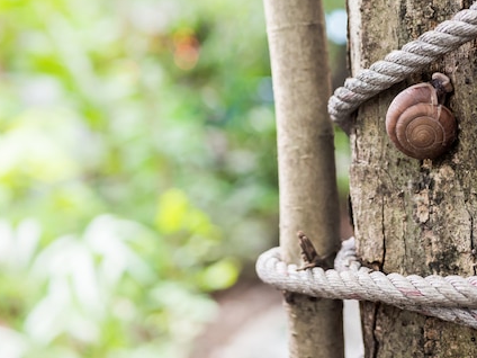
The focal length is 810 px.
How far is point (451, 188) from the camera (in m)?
0.29
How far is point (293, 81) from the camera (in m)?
0.34
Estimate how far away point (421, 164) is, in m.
0.30
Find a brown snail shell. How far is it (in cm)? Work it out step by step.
Pixel: (422, 119)
Edges: (415, 158), (434, 73)
Size in pixels = sqrt((434 - 415)^2 + (158 - 73)^2) = 87 px
Physical size ≈ 3.0 cm
Depth = focal length * physical size / size in pixels = 810 * 3.0 / 87 = 27.9 cm
